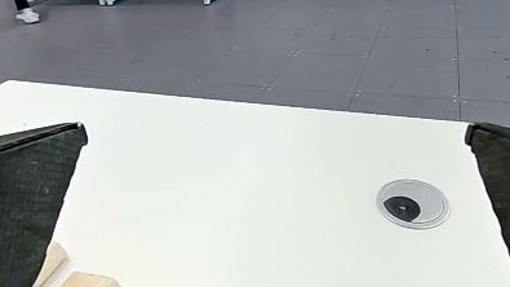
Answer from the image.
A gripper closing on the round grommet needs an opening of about 0.056 m.
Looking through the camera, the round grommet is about 0.332 m away.
